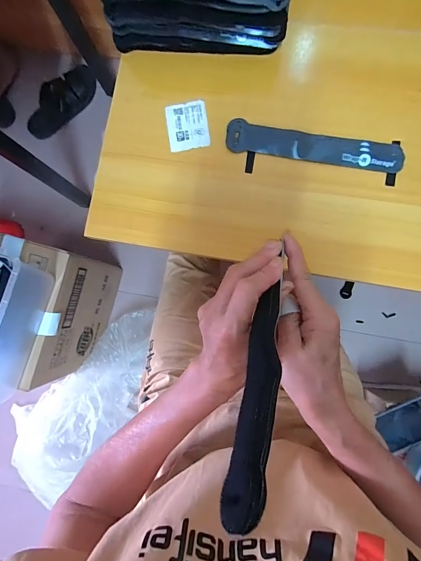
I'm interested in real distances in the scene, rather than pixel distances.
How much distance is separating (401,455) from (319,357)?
58.8cm

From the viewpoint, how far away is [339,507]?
221mm

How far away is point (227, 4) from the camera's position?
32.0 cm

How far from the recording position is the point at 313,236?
0.353m

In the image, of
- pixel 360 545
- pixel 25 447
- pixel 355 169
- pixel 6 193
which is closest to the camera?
pixel 360 545

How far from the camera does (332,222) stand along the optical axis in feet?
1.143

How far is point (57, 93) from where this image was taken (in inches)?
35.77

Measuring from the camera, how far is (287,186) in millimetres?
362

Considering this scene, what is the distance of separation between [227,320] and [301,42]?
36.1 centimetres

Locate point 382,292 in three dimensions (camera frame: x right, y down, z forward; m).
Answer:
(0.456, 0.033, 0.816)

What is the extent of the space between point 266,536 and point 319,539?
34 mm

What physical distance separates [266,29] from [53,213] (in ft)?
2.655

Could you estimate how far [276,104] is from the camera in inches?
14.32

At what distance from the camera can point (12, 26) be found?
871mm

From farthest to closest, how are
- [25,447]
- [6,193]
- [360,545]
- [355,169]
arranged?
[6,193] > [25,447] > [355,169] > [360,545]

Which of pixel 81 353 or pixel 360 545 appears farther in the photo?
pixel 81 353

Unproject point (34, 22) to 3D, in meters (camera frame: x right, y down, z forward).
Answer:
(-0.501, -0.734, 0.873)

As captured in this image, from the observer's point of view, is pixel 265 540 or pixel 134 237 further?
pixel 134 237

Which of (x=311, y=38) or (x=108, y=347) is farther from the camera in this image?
(x=108, y=347)

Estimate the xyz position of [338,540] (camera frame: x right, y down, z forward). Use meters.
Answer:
(0.083, 0.168, 0.199)

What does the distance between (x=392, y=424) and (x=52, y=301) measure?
0.728 meters

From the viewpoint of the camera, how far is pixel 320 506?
0.224 meters

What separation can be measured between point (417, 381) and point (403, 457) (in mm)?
219
